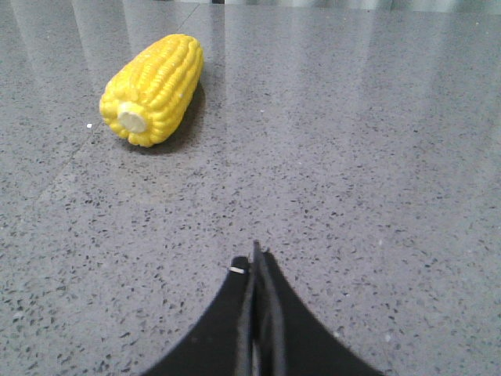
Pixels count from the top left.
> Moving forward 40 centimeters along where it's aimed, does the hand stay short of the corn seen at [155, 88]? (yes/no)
no
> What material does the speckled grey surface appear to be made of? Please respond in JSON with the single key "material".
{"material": "polished stone, such as granite"}
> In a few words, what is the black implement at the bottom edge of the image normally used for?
Gripping and picking up objects
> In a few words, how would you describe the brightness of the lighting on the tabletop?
Adequately bright, with soft reflections
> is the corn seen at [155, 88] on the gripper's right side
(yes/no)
no
